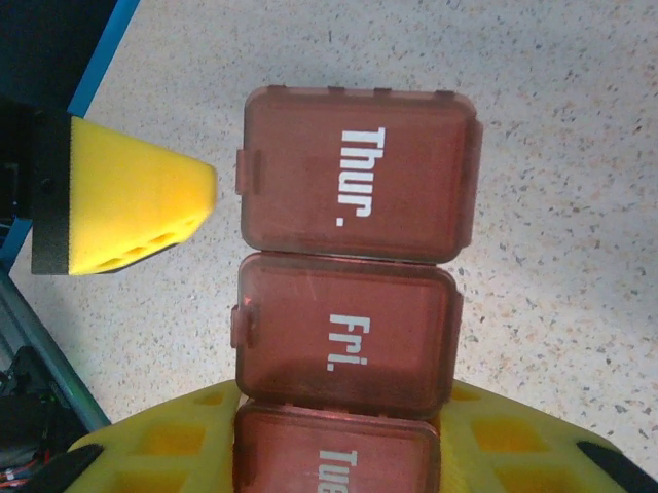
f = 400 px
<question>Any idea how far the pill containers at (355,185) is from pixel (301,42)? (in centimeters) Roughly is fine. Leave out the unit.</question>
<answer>33</answer>
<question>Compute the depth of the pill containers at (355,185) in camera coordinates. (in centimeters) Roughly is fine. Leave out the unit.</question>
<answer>7</answer>
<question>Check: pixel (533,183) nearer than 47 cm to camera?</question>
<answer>yes</answer>
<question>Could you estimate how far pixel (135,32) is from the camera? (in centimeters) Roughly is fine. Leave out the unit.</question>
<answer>50</answer>
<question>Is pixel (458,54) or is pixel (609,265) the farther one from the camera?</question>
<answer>pixel (458,54)</answer>
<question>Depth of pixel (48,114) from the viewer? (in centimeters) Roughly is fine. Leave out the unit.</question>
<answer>13</answer>
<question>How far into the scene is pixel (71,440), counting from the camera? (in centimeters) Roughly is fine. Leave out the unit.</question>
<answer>37</answer>
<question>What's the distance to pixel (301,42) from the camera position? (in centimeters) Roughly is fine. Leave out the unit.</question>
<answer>34</answer>
